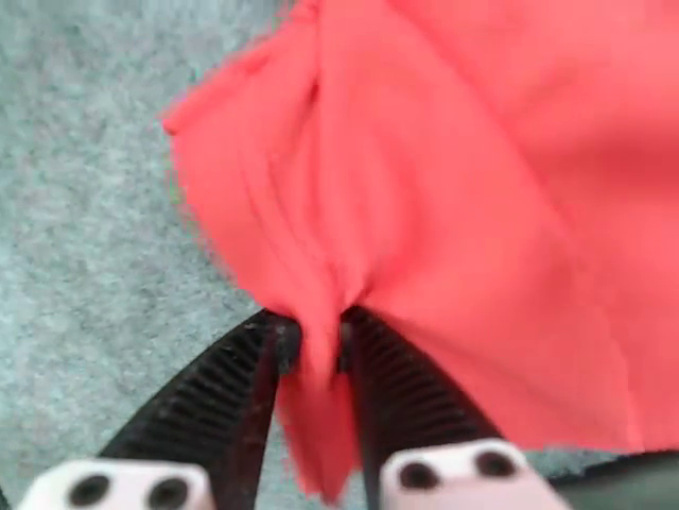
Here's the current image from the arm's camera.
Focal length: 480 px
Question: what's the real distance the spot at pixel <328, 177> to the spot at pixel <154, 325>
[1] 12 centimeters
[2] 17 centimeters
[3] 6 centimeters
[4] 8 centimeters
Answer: 3

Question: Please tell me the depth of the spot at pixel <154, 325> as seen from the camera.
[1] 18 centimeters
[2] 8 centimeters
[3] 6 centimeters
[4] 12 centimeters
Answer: 4

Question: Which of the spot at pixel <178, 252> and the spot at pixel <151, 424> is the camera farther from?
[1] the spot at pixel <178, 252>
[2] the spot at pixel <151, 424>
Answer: 1

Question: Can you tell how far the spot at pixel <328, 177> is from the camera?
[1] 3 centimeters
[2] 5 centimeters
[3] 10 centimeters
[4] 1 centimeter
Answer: 3

